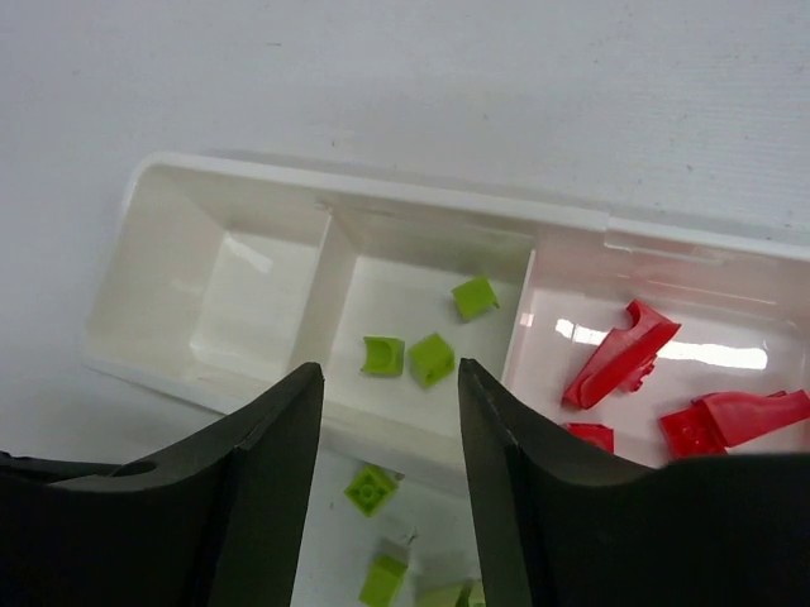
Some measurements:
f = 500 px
Operator: to bring the white tray near (251, 271) to the red lego near (623, 359), closer to camera or farther from camera?
a. farther
b. closer
Robot: b. closer
Operator: To get to the white tray near (251, 271), what vertical direction in the photo does the lime green brick near (372, 487) need to move in?
a. up
b. down
Robot: a. up
Operator: If the robot picked up the red lego near (623, 359), which horizontal direction would it need to carry it to reach the white tray near (251, 271)?
a. right
b. left
Robot: b. left
Operator: Relative to the white tray near (251, 271), is the green lego near (432, 354) on the left or the right in the image?
a. right
b. left
Robot: a. right
Operator: The red lego near (623, 359) is fixed in place; which horizontal direction should the lime green brick near (372, 487) be shifted to reach it?
a. right
b. left
Robot: a. right
Operator: With respect to the picture, does the red lego near (623, 359) head down or up to reach the lime green brick near (372, 487)?
a. down
b. up
Robot: a. down
Operator: To get to the green lego near (432, 354), what vertical direction in the photo does the lime green brick near (372, 487) need to move in?
a. down
b. up
Robot: b. up
